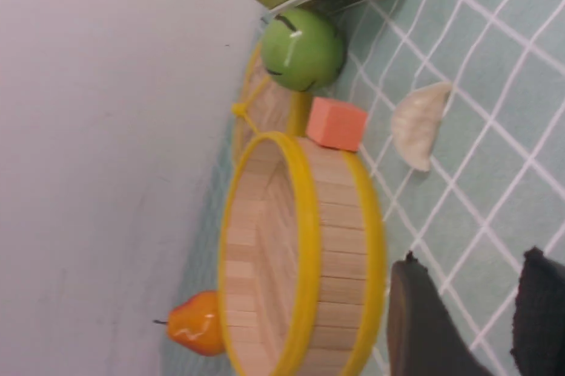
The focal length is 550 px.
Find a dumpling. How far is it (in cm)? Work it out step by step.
Position in the image: (416, 116)
Opposite edges: (405, 161), (426, 87)
Size in pixels = √((426 − 405)² + (161 − 87)²) = 77 px
Real size ≈ 5.0 cm
Distance = focal length × real size / size in pixels = 550 × 5.0 / 77 = 35.7 cm
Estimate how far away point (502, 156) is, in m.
0.30
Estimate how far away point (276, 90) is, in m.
0.58
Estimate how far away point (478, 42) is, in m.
0.33
